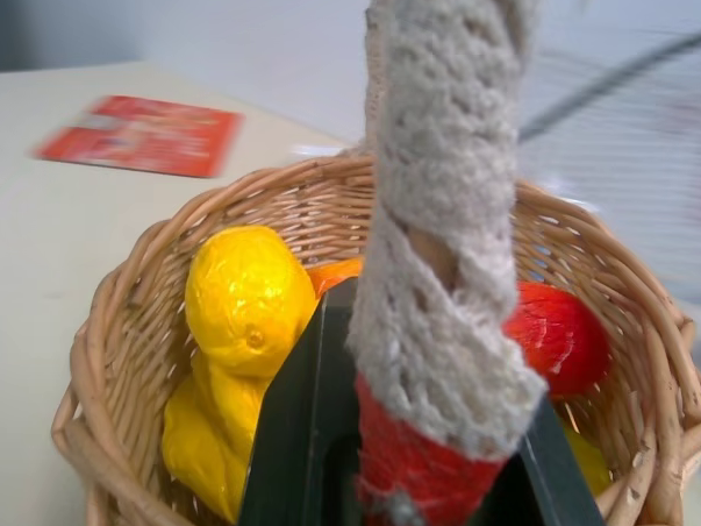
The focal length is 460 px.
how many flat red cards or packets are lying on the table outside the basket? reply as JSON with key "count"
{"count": 1}
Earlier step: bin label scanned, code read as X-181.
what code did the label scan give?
X-181
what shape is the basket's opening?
round, roughly oval in view
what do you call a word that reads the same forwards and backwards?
a palindrome
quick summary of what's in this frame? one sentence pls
A wicker basket on a pale table holds shiny yellow, orange and red fruit-like items, with a dark gripper and a whitish wrapped handle in front.
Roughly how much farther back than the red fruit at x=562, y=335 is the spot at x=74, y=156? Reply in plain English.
About 28.4 centimetres.
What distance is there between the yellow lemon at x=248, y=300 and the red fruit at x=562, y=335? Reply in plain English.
Close to 11.7 centimetres.
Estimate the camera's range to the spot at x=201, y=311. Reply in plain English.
It's 15.4 centimetres away.
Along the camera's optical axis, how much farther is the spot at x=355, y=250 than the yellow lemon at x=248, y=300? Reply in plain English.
It's 9.7 centimetres farther away.
